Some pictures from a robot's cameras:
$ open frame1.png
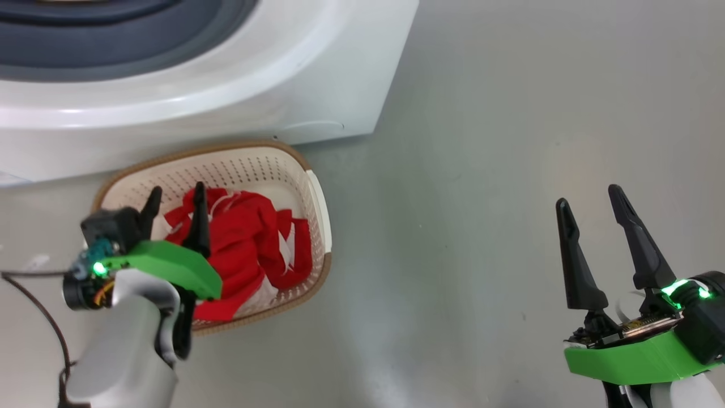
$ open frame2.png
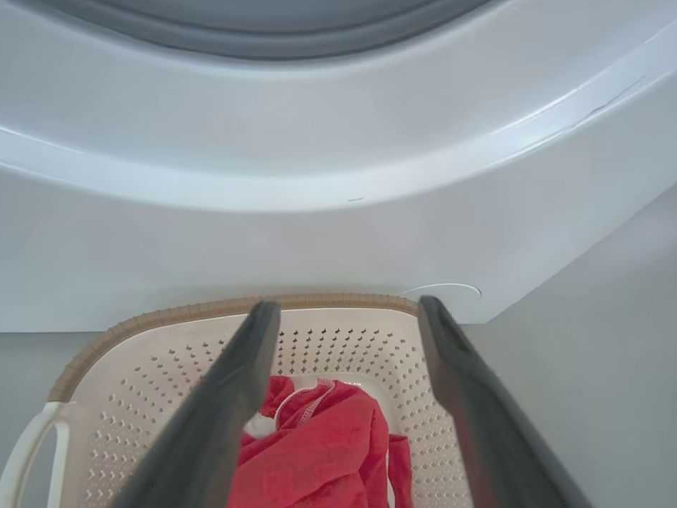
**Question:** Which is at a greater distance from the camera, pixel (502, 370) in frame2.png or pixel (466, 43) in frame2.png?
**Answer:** Pixel (502, 370) in frame2.png

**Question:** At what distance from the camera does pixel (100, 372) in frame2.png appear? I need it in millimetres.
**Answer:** ~253 millimetres

